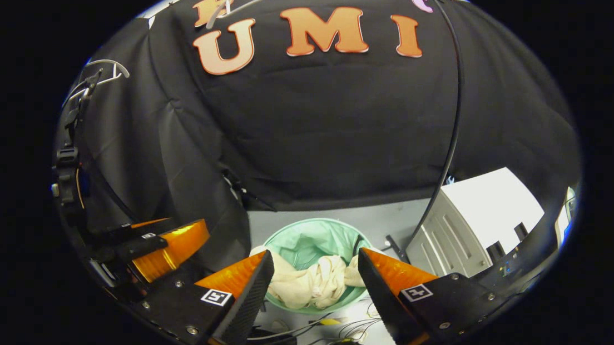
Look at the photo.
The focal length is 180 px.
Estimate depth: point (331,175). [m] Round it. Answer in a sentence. From the lens, point (331,175) is about 1.04 m away.
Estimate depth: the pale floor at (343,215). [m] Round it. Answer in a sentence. From the lens, the pale floor at (343,215) is about 1.16 m away.
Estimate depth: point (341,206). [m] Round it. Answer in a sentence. From the lens, point (341,206) is about 1.18 m away.
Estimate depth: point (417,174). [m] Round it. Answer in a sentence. From the lens, point (417,174) is about 1.01 m away.
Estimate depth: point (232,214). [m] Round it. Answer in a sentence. From the lens, point (232,214) is about 1.09 m away.
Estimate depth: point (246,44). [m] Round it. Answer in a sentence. From the lens, point (246,44) is about 0.57 m away.
